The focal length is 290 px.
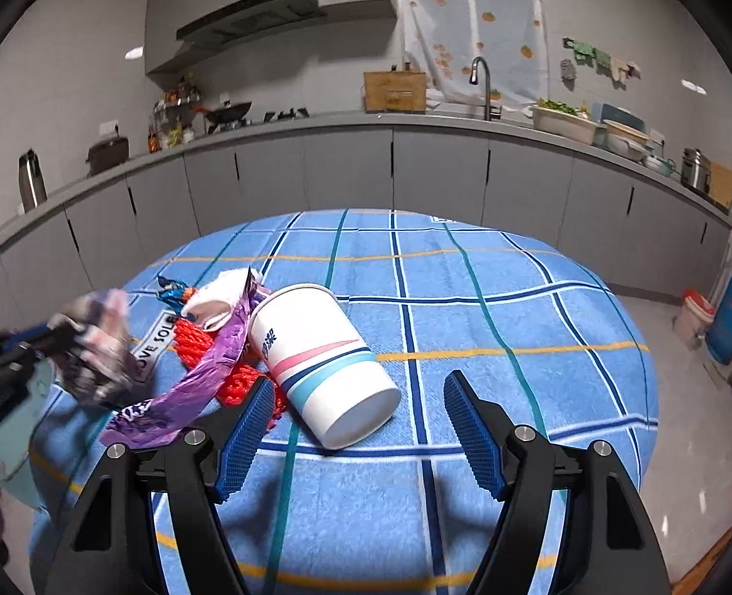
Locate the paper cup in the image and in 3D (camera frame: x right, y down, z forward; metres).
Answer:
(322, 357), at (-0.022, 0.031, 0.148)

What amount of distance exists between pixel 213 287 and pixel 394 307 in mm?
161

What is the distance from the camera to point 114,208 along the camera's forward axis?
3.250 feet

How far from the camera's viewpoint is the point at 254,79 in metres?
1.532

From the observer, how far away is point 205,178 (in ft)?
4.749

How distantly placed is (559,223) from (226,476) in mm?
1539

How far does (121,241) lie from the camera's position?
107.8 centimetres

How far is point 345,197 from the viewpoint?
4.512 ft

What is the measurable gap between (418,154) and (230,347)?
125.2cm

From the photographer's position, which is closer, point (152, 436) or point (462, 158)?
point (152, 436)

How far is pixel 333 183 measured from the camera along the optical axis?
1.345m

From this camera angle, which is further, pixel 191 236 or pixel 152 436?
pixel 191 236

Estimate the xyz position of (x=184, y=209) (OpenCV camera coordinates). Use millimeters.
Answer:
(-1104, -546, 1497)

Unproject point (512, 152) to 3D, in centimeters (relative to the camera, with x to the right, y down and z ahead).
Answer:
(64.8, -63.6, 107.0)

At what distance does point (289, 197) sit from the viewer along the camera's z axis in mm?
1430

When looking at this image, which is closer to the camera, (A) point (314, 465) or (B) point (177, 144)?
(A) point (314, 465)

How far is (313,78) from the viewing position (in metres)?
1.494

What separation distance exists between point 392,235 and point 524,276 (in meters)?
0.186
